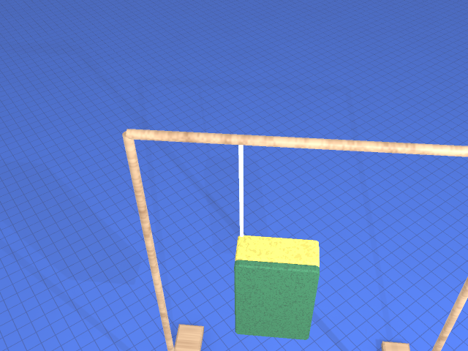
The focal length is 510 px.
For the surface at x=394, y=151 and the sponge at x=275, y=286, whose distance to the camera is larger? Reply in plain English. The sponge at x=275, y=286 is the more distant one.
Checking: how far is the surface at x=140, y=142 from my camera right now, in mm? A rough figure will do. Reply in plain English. The depth is 884 mm.
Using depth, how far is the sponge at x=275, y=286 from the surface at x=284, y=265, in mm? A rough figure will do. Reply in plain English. They're about 21 mm apart.
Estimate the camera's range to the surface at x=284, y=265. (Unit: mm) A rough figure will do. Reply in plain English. The camera is 348 mm from the surface at x=284, y=265.
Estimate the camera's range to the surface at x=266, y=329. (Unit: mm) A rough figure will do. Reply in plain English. Roughly 399 mm.
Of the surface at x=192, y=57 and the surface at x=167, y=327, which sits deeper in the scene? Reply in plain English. The surface at x=192, y=57, I'd say.
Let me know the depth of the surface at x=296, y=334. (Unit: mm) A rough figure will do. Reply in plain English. Depth: 400 mm.
